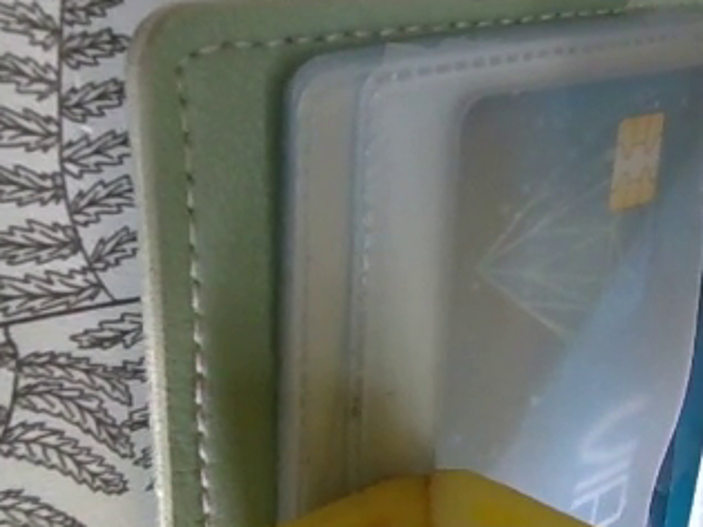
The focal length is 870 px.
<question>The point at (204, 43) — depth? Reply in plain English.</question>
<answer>The camera is separated from the point at (204, 43) by 0.071 metres.</answer>
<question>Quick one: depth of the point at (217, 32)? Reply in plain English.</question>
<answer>Judging by eye, the point at (217, 32) is 0.071 metres from the camera.</answer>
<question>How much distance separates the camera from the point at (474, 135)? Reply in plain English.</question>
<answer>The point at (474, 135) is at a depth of 0.085 metres.</answer>
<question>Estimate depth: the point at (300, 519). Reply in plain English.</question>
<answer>From the viewpoint of this photo, the point at (300, 519) is 0.084 metres away.</answer>
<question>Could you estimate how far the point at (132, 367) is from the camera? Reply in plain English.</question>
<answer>The point at (132, 367) has a depth from the camera of 0.081 metres.</answer>
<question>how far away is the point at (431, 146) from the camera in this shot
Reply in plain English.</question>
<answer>Relative to the camera, the point at (431, 146) sits at a depth of 0.083 metres.</answer>
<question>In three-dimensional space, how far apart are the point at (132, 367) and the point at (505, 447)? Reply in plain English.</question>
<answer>Straight-line distance, the point at (132, 367) to the point at (505, 447): 0.045 metres.</answer>
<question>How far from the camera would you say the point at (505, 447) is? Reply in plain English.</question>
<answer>The point at (505, 447) lies at roughly 0.102 metres from the camera.</answer>
